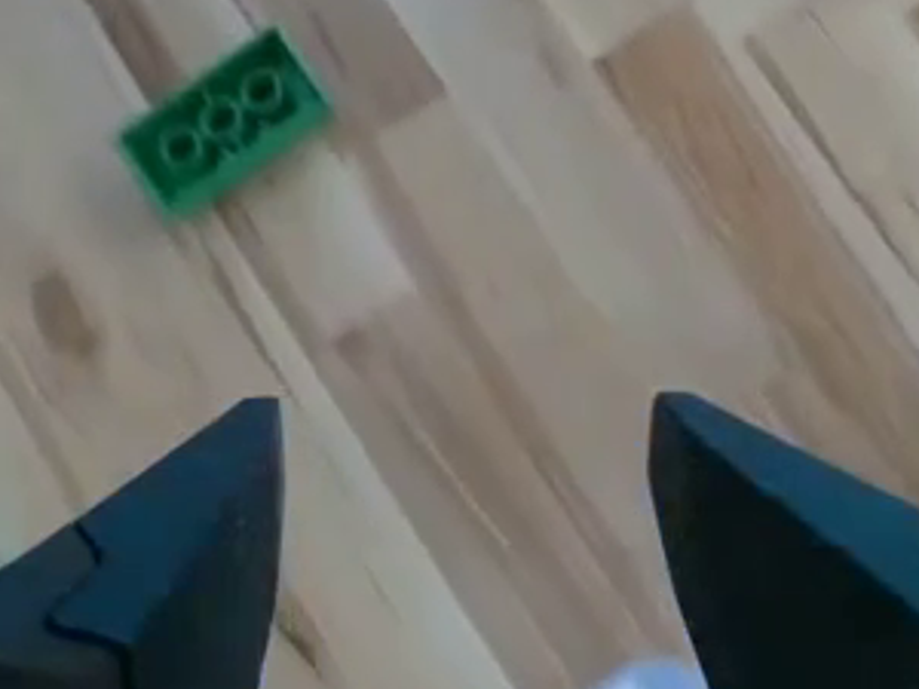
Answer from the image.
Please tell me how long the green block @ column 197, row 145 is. My estimate is 65 millimetres.
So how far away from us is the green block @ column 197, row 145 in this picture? Somewhere near 320 millimetres.
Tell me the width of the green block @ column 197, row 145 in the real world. It measures about 35 millimetres.
